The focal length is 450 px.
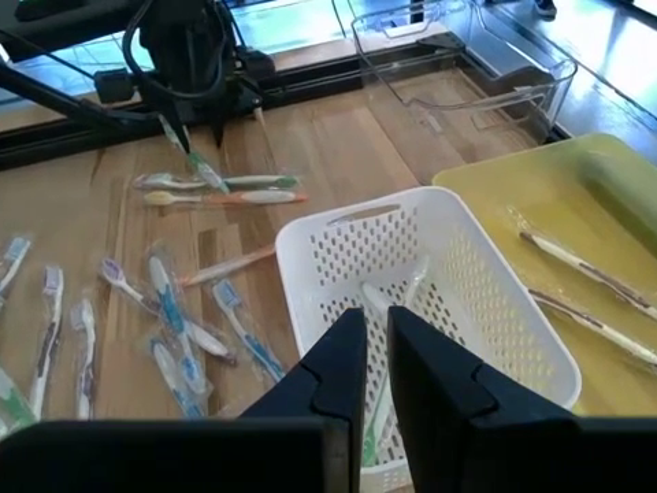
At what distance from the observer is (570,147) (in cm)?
42.6

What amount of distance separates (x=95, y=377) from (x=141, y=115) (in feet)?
1.252

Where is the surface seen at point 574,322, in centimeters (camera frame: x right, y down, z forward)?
(19.9, 6.2, 35.2)

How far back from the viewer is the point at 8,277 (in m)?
0.452

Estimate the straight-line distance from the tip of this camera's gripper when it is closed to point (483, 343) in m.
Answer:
0.262

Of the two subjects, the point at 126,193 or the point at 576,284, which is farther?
the point at 126,193

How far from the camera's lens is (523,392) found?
0.063 metres

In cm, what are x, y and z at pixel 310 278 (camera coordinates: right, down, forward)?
(-1.5, 2.7, 37.6)

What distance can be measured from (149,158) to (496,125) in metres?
0.445

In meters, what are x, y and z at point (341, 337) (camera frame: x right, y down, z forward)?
(0.003, 0.017, 0.084)

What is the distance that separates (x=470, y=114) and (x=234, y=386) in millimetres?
439

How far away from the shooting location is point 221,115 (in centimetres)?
61.2

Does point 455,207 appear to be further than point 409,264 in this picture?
No

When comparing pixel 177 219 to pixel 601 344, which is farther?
pixel 177 219

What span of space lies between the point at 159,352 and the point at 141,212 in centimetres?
20.1

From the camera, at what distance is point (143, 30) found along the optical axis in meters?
0.416

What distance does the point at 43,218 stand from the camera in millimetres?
522

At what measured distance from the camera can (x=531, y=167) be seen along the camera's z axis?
42.5 centimetres

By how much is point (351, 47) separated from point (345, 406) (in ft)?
2.420

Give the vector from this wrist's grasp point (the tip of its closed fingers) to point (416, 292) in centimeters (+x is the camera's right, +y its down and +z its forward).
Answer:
(6.2, 2.1, 26.7)

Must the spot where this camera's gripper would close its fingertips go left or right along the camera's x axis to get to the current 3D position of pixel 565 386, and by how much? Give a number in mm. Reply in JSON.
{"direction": "right", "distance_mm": 118}

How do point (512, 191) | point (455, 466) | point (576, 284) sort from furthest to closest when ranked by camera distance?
point (512, 191) → point (576, 284) → point (455, 466)

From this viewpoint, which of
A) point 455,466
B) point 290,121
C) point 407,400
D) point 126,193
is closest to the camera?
point 455,466

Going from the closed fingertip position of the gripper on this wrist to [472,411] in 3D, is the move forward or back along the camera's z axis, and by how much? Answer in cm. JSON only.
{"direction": "back", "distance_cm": 5.1}

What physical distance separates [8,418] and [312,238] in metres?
0.265

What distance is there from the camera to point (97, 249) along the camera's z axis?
47.5 cm

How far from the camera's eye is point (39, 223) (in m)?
0.515
